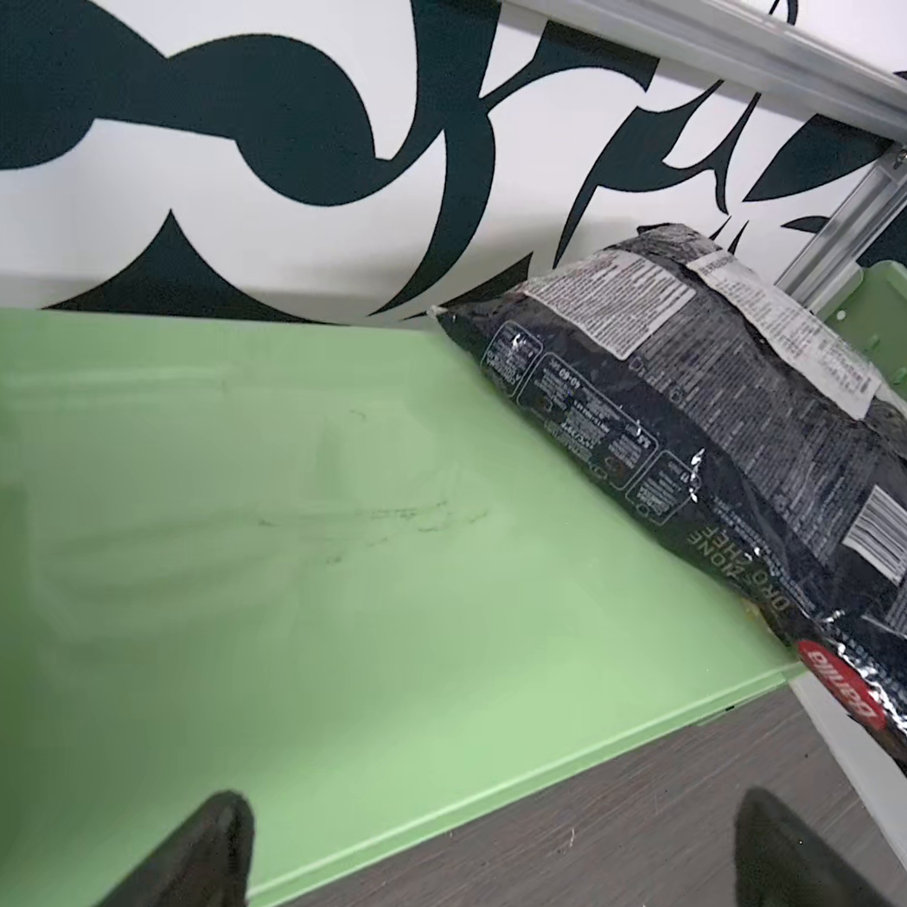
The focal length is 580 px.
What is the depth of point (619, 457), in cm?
25.1
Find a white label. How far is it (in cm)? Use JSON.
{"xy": [807, 343], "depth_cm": 30.5}
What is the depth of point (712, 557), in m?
0.24
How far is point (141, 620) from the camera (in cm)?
17.0
